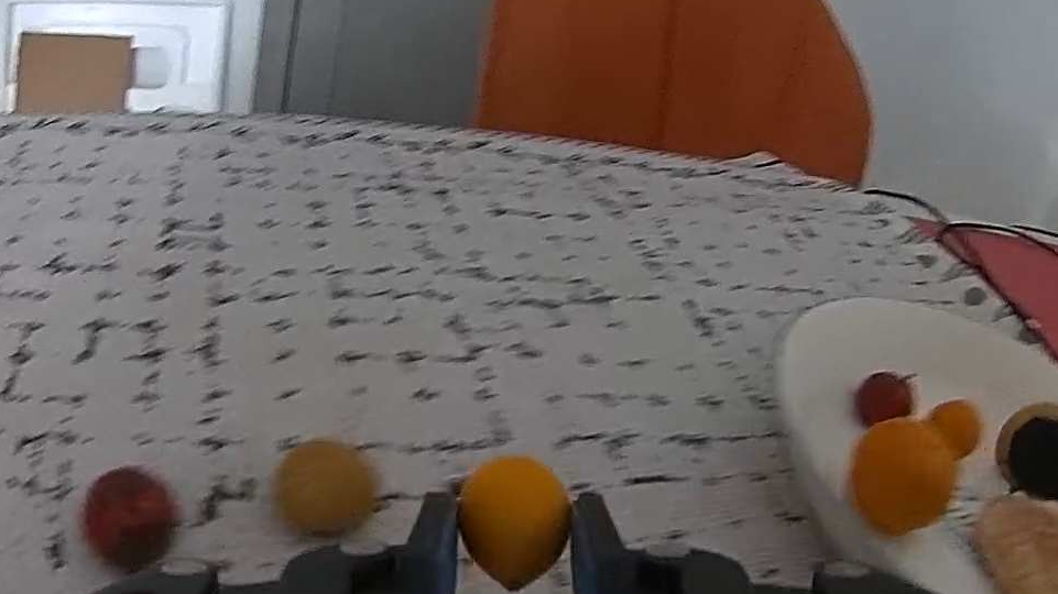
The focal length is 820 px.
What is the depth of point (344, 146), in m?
0.437
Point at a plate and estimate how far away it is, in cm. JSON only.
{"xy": [841, 342], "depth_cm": 30.8}
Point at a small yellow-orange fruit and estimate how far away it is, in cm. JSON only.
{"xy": [327, 486], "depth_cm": 20.2}
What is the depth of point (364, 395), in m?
0.258
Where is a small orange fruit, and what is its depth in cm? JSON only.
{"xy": [902, 466], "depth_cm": 24.0}
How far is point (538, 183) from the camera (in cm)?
44.7
